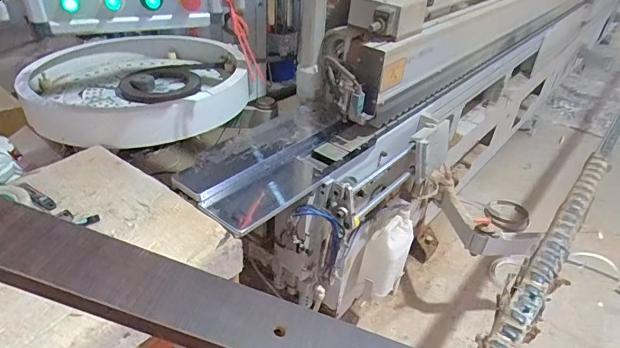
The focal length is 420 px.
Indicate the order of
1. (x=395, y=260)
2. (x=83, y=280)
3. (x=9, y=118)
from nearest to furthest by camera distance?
(x=83, y=280) → (x=395, y=260) → (x=9, y=118)

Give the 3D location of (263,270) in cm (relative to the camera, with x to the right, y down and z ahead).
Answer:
(-19.1, 40.0, 173.4)

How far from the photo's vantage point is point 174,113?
3.482 feet

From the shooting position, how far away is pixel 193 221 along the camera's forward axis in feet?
2.741

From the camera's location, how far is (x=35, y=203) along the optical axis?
831 millimetres

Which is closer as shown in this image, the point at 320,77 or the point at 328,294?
the point at 320,77

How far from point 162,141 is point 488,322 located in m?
1.651

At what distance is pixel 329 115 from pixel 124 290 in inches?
38.72

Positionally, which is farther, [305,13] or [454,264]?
[454,264]

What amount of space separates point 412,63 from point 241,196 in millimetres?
646

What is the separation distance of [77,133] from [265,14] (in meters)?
1.990

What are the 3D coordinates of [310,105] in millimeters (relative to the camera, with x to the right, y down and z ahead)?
(3, -209, 1271)

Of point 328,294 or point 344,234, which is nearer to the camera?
point 344,234

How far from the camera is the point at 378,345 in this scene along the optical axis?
1.282 feet

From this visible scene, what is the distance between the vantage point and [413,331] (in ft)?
6.071

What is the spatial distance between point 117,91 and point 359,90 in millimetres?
727

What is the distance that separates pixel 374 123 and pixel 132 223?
2.269 feet

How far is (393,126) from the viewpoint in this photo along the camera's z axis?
127.9 centimetres

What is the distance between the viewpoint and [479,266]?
87.01 inches

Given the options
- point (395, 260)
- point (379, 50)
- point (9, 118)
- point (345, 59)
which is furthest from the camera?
point (9, 118)

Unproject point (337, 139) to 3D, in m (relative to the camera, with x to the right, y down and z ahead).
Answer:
(0.077, -0.095, 1.151)

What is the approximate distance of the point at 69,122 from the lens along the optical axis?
3.346 ft

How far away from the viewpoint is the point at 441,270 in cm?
216.3
